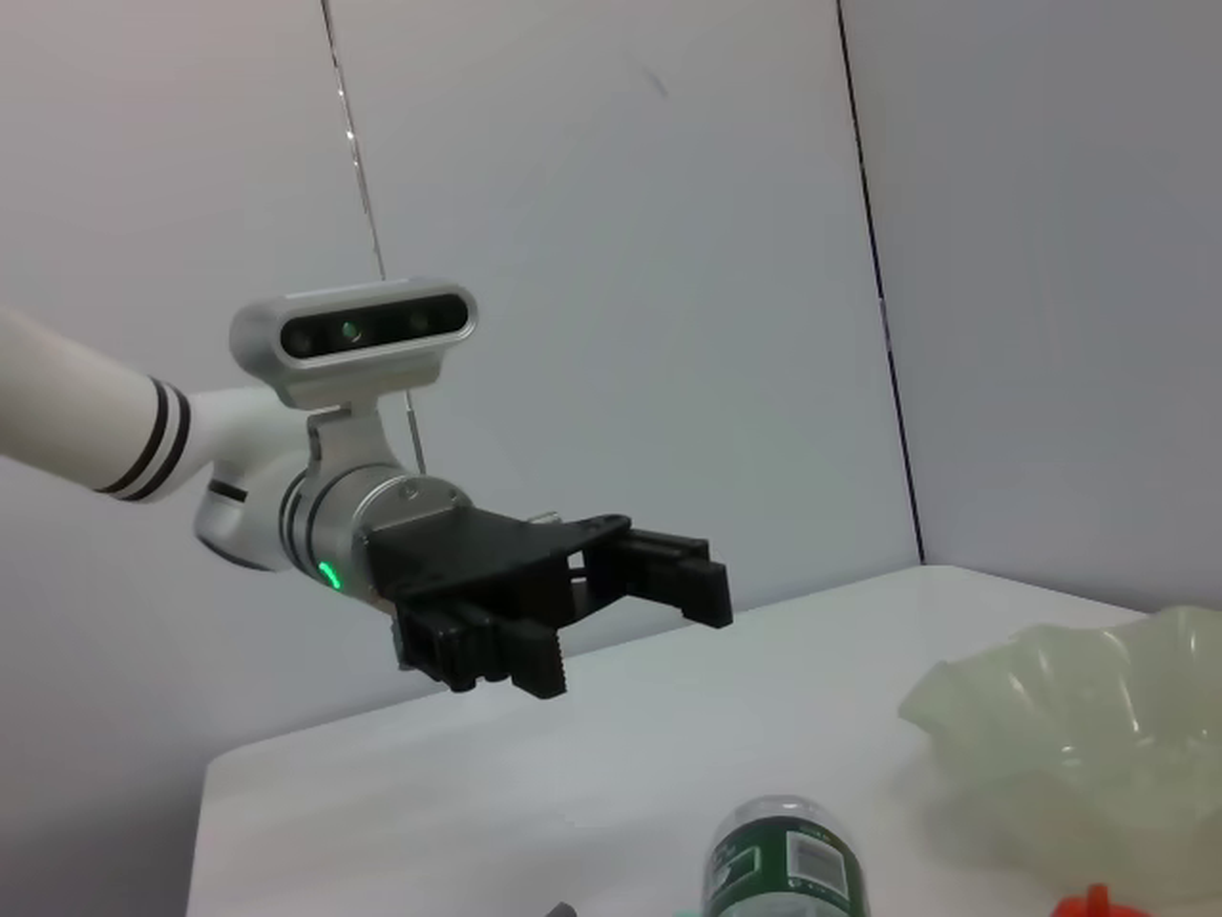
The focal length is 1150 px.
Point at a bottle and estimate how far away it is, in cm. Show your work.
Pixel: (783, 858)
Opposite edges: (709, 856), (856, 856)
Apparent span = 856 - 709 = 147 px
True span ≈ 5.1 cm
Distance = focal length · true span / apparent span = 1150 · 5.1 / 147 = 39.9 cm
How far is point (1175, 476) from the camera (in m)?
0.72
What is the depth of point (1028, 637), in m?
0.57
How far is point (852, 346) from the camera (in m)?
0.95
